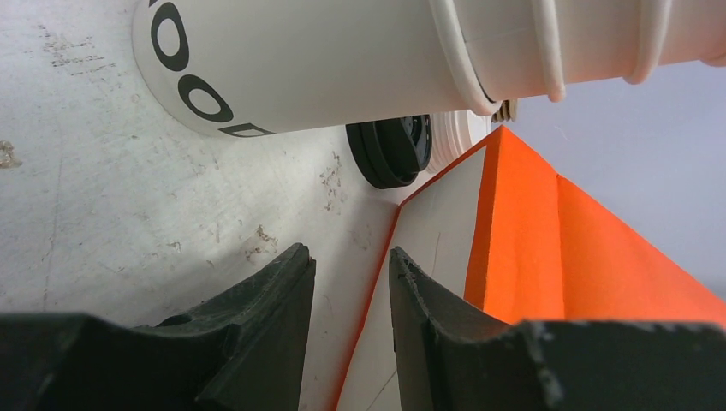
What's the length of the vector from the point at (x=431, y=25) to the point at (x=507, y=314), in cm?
12.0 cm
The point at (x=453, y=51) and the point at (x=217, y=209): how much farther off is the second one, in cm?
7.4 cm
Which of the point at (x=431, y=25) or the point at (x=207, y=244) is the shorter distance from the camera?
the point at (x=431, y=25)
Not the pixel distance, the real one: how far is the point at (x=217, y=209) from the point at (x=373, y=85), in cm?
9.0 cm
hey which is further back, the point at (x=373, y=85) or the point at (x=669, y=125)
the point at (x=669, y=125)
